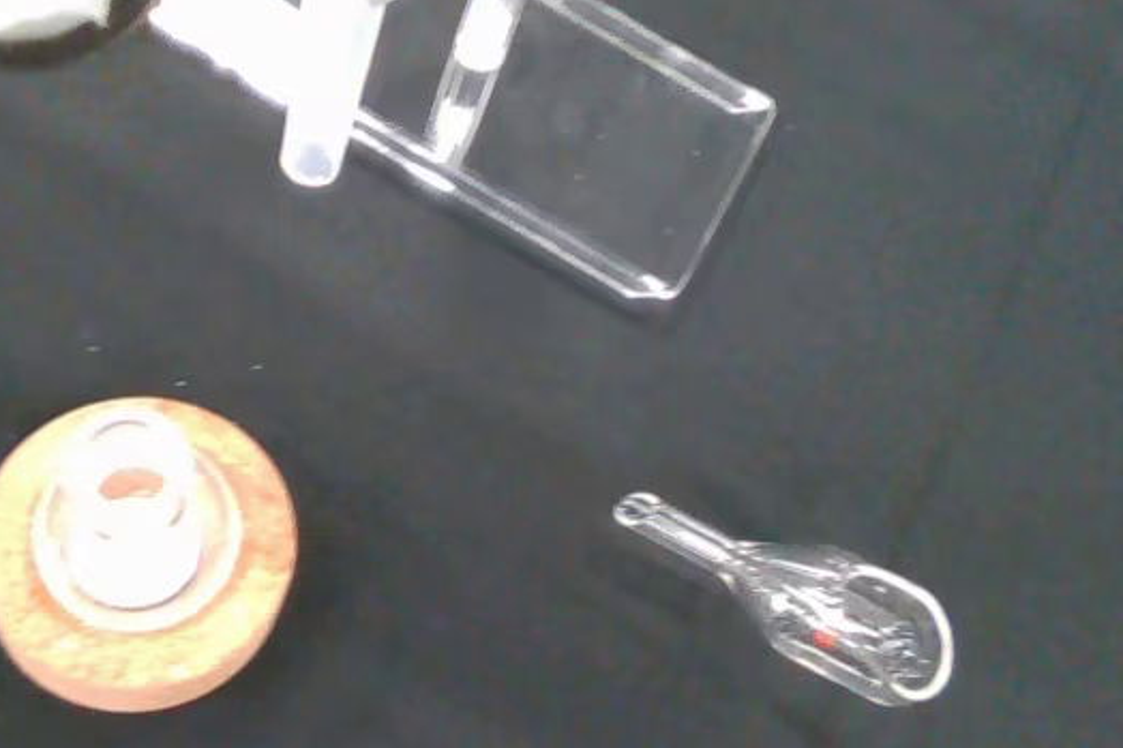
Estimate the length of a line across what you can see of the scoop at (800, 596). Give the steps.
Actual size ≈ 11.2 cm
Edge pixels: (615, 503), (950, 671)
Size in pixels = sqrt((950 - 615)^2 + (671 - 503)^2) = 375 px
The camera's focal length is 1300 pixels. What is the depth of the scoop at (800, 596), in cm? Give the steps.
Depth = focal length * actual size / size in pixels = 1300 * 11.2 / 375 = 38.8 cm
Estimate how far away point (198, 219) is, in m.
0.408
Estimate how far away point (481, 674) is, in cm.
37.4
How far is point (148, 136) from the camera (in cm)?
41.6
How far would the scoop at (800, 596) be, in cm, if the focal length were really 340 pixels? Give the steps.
Depth = focal length * actual size / size in pixels = 340 * 11.2 / 375 = 10.2 cm
